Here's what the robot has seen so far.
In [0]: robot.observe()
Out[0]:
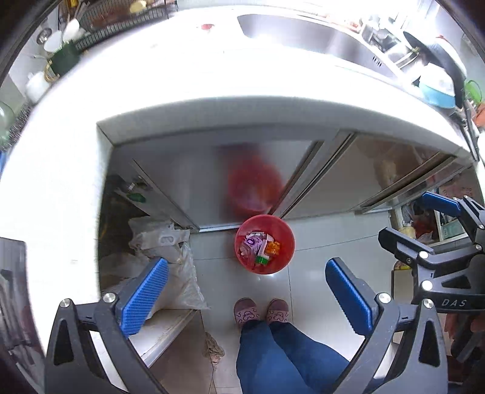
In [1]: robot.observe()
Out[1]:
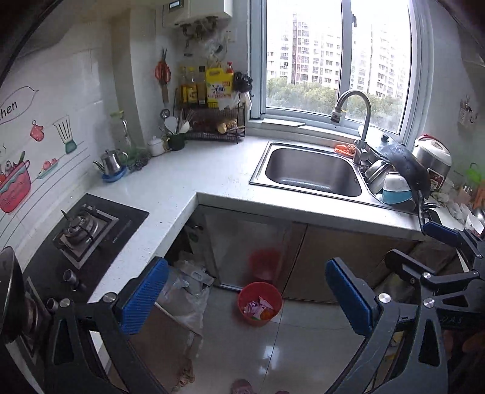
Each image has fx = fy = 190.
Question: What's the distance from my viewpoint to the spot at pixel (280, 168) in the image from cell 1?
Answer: 919 mm

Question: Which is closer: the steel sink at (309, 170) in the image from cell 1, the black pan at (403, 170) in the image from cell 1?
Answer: the black pan

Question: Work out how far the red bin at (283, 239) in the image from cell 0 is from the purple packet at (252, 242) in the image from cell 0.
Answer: 138 mm

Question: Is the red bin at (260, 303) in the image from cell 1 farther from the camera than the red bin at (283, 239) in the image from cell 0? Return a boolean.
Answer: true

